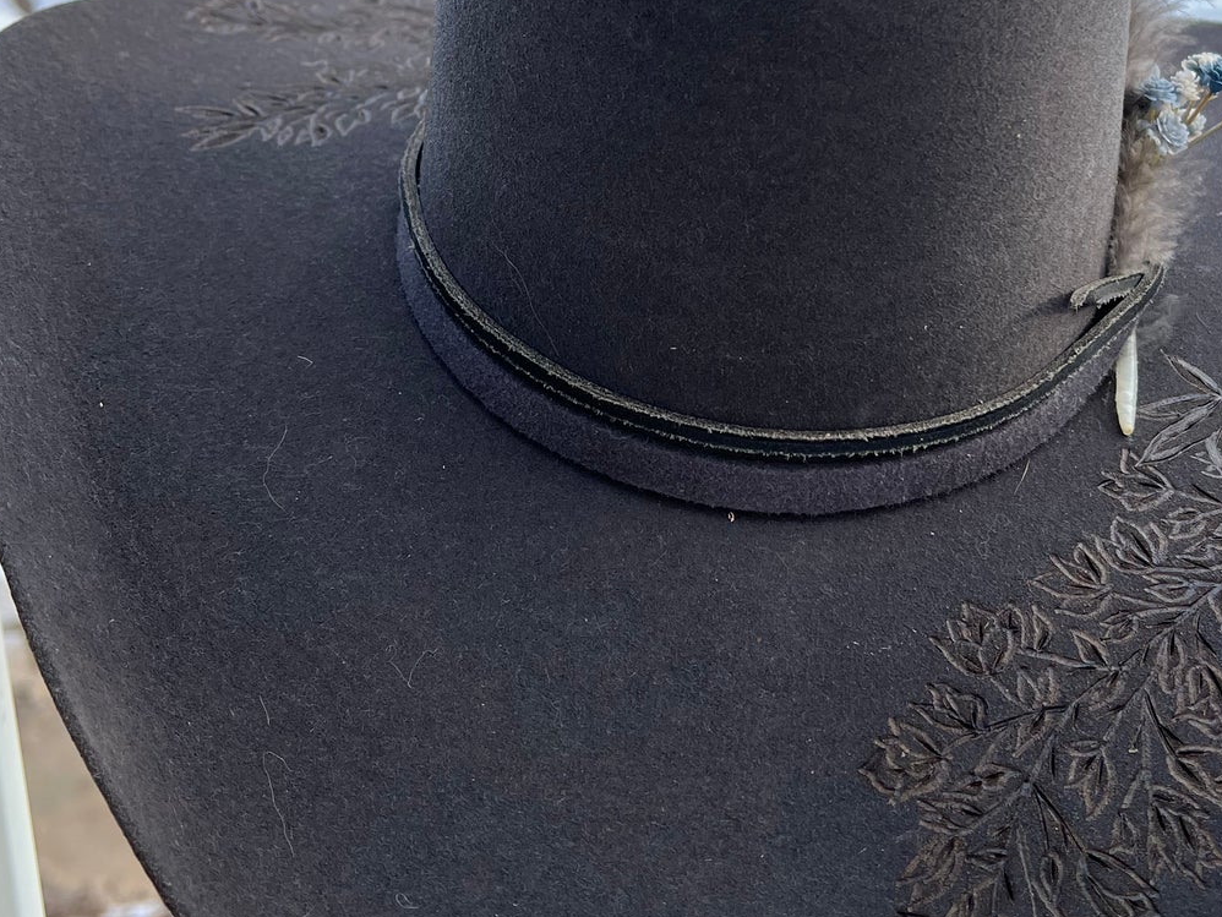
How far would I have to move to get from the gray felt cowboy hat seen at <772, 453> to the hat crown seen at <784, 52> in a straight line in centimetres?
about 8.7 cm
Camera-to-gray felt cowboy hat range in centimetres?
about 43.1 cm
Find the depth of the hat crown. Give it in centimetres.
about 39.4 cm
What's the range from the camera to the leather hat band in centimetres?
about 43.0 cm
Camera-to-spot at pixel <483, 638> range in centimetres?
about 41.6 cm
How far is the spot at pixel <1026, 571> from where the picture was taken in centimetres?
about 43.1 cm
